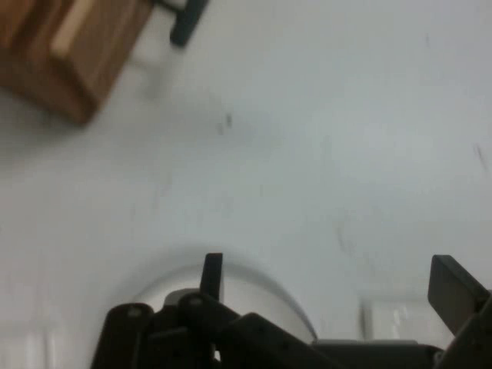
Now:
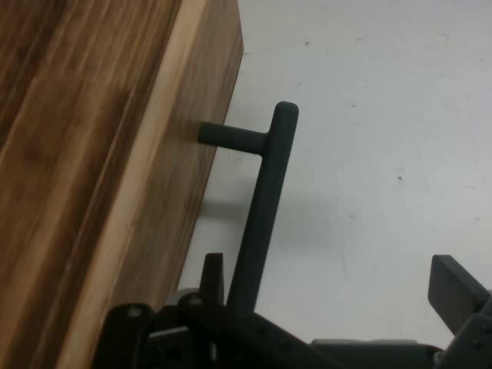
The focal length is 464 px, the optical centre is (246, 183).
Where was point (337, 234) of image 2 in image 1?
out of view
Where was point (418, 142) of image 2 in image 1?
out of view
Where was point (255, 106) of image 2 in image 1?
out of view
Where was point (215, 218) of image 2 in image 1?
out of view
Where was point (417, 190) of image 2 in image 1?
out of view
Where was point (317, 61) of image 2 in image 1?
out of view
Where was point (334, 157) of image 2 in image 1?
out of view
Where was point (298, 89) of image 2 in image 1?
out of view
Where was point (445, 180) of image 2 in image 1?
out of view
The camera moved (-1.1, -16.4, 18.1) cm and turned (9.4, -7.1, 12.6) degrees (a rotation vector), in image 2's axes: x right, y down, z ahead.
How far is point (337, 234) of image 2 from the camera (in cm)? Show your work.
In image 1: out of view, so can't triangulate
Estimated depth: about 33.5 cm
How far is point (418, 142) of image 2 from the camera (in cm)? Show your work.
In image 1: out of view, so can't triangulate
Estimated depth: about 35.3 cm
